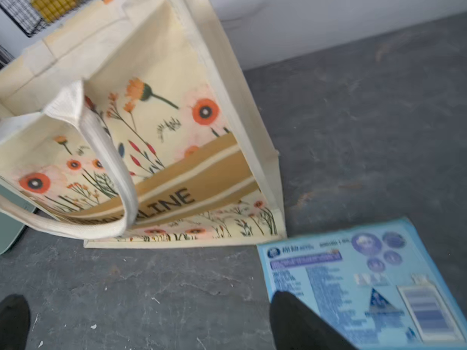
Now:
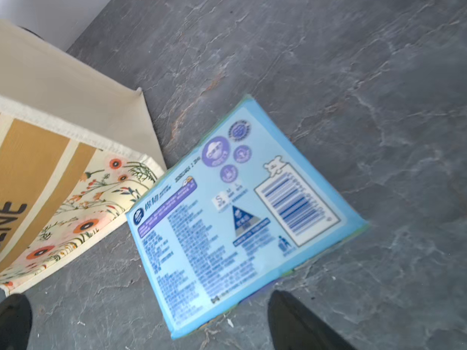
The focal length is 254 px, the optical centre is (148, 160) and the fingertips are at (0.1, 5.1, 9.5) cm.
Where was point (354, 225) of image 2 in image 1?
out of view
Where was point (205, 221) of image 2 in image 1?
[342, 286]
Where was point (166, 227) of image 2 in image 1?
[302, 274]
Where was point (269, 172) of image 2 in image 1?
[413, 281]
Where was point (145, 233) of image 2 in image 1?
[278, 268]
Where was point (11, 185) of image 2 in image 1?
[200, 185]
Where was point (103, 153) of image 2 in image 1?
[259, 194]
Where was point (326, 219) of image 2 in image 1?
[454, 335]
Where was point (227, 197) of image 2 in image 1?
[369, 280]
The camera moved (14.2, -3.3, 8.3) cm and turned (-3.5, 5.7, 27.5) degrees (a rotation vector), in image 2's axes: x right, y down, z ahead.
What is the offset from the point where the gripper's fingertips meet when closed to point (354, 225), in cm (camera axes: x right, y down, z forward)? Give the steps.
Same point in image 1: out of view, so can't triangulate
Estimated depth ~ 12.6 cm
Right of the camera ~ 10.2 cm
Down from the camera ~ 3.0 cm
From the fingertips = (right, down, depth) - fingertips = (10.2, 3.0, 12.6) - (0.1, 5.1, 9.5) = (10.1, -2.1, 3.1) cm
Between the fingers? no
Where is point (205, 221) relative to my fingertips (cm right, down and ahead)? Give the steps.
Same point in image 1: (342, 286)
Lens distortion: small
Without the rotation = (342, 286) rotated by (3.5, -5.7, -27.5) degrees = (331, 172)
Parallax in x = 331 - 205 = 126 px
Pixels from centre = 331 - 148 = 183 px
Depth = (focal length * move right - pixels from centre * move ahead) / parallax = (254 * 14.2 - 183 * 8.3) / 126 = (3606.8 - 1518.9) / 126 = 2087.9 / 126 = 16.6 cm
Right of the camera ~ 3.7 cm
Down from the camera ~ 3.7 cm
From the fingertips = (right, down, depth) - fingertips = (3.7, 3.7, 16.6) - (0.1, 5.1, 9.5) = (3.6, -1.4, 7.1) cm
Between the fingers? no
